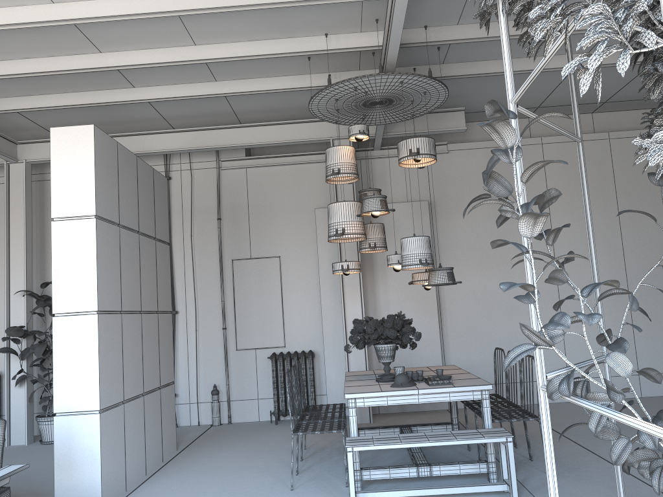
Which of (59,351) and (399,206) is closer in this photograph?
(59,351)

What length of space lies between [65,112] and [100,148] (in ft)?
9.76

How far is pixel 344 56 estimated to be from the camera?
6463 mm

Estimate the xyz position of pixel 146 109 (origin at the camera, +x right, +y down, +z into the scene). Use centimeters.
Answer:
(-246, -185, 763)

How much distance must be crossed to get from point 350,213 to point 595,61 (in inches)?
182

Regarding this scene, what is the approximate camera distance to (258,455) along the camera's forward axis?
6.17m

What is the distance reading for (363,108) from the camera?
6.28 m

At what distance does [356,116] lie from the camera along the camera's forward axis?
6511 millimetres

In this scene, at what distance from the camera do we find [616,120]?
9.02 meters

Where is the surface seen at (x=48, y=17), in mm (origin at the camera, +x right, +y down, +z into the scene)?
(-2477, -2024, 5021)

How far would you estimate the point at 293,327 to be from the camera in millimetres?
8364

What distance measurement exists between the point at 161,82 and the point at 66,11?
183 centimetres

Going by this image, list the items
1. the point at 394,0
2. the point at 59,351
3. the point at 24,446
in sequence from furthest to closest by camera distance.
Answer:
1. the point at 24,446
2. the point at 59,351
3. the point at 394,0

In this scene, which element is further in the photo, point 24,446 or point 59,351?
point 24,446

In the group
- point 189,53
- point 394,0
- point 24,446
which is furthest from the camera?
point 24,446

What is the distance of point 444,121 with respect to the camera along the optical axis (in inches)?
314

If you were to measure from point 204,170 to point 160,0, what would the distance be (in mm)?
3816

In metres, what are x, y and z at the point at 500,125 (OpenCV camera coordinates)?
(0.54, -0.39, 1.83)

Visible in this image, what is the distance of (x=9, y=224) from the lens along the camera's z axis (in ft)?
26.3

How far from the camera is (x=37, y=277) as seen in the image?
857 cm

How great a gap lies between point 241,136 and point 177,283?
2.36 metres

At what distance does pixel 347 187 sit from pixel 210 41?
2.82 metres

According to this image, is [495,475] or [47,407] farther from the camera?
[47,407]
